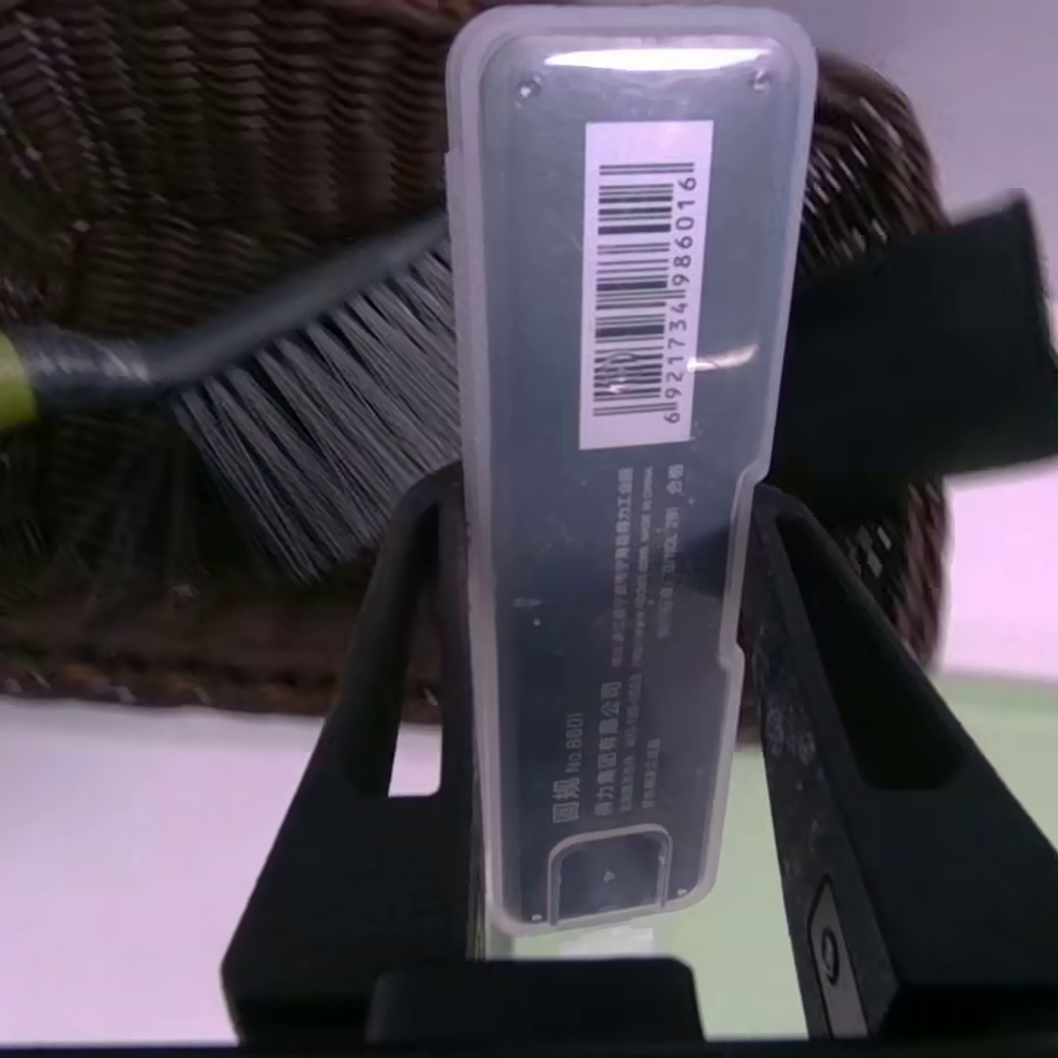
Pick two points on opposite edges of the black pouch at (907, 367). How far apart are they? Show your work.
True size ~ 6.0 cm
Endpoints: (877, 253), (936, 474)
Apparent size = sqrt((936 - 877)**2 + (474 - 253)**2) = 229 px
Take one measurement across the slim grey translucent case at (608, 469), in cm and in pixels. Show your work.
True size ~ 4.1 cm
Endpoints: (466, 469), (764, 469)
Apparent size = 764 - 466 = 298 px
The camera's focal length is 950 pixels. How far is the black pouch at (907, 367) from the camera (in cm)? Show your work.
Depth = focal length * true size / apparent size = 950 * 6.0 / 229 = 24.9 cm
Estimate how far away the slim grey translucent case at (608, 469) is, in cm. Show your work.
Depth = focal length * true size / apparent size = 950 * 4.1 / 298 = 13.1 cm
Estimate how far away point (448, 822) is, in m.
0.09
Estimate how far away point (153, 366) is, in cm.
24.7
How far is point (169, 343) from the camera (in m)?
0.25
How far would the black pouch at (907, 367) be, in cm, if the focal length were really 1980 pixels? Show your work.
Depth = focal length * true size / apparent size = 1980 * 6.0 / 229 = 51.9 cm
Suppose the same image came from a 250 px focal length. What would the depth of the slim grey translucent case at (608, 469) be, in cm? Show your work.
Depth = focal length * true size / apparent size = 250 * 4.1 / 298 = 3.4 cm
